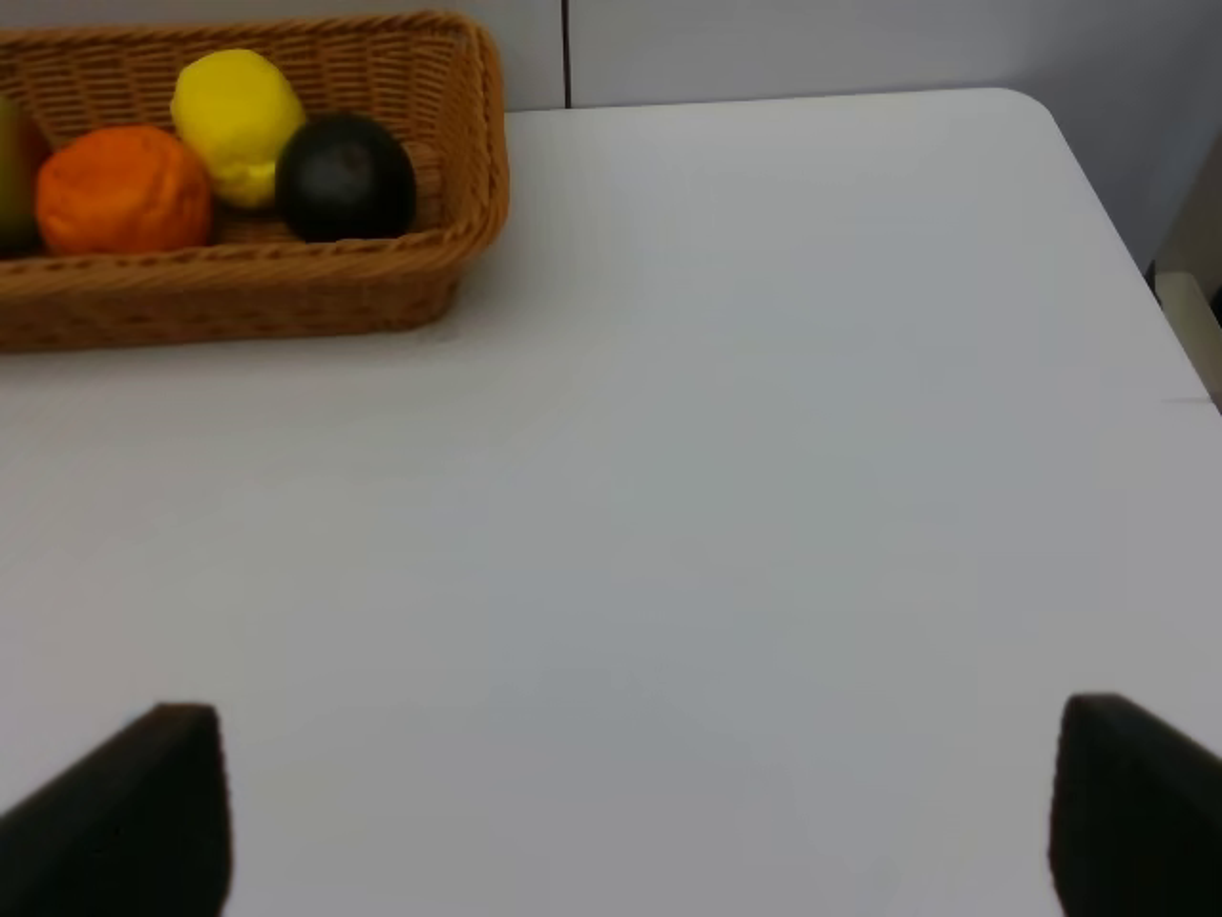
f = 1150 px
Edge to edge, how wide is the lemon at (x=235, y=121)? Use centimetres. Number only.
5.5

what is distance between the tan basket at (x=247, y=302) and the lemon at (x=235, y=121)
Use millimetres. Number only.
94

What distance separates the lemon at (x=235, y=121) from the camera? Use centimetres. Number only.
52.9

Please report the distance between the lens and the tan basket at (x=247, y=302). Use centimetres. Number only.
49.7

